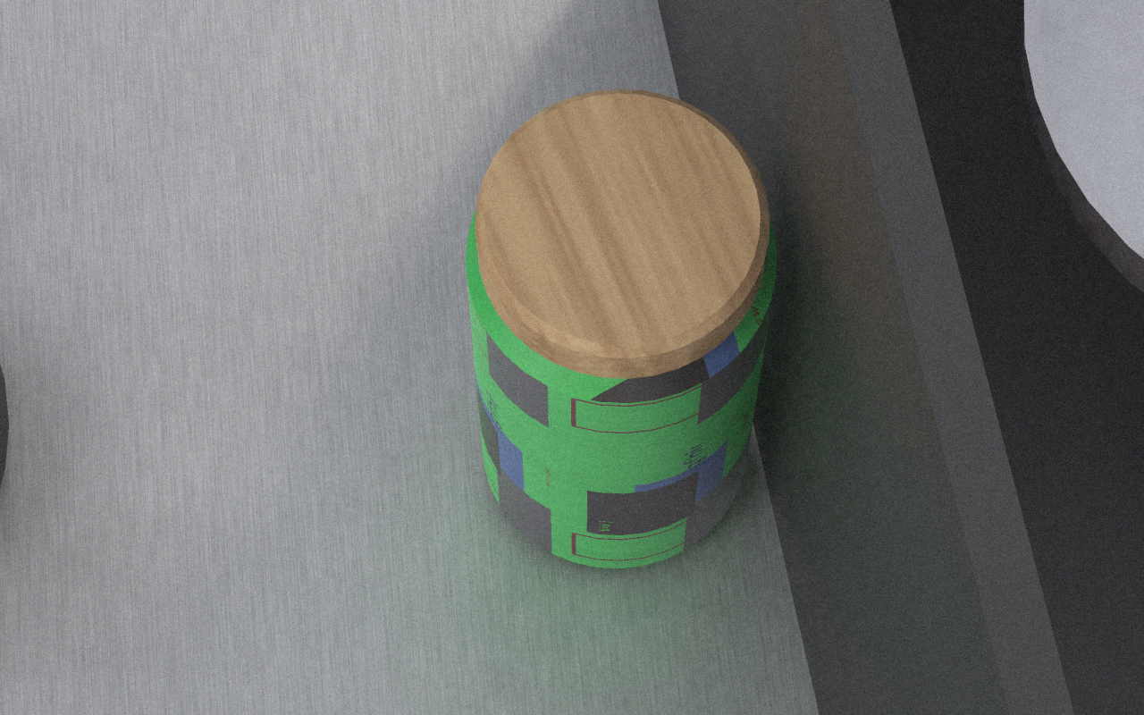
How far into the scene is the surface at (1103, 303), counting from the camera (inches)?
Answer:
28.1 in.
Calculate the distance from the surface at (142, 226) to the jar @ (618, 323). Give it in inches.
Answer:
7.7 in.
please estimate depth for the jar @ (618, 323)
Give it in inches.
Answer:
22.4 in.
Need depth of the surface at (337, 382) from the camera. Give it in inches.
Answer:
28.0 in.
